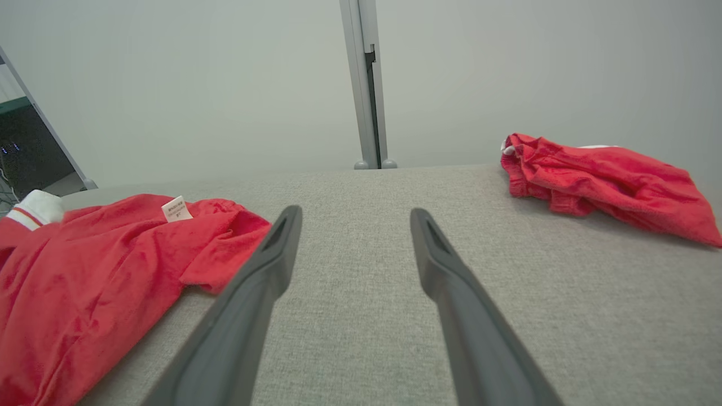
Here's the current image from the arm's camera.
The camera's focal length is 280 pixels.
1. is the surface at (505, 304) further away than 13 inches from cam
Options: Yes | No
No
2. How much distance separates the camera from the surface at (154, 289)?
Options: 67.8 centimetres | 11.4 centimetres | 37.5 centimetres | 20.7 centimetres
20.7 centimetres
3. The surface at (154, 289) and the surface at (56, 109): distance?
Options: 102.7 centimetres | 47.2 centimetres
102.7 centimetres
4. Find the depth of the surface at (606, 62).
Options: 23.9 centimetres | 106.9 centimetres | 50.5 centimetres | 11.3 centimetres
50.5 centimetres
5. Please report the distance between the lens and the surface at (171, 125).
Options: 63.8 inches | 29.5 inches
29.5 inches
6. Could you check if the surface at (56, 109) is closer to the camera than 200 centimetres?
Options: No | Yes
Yes
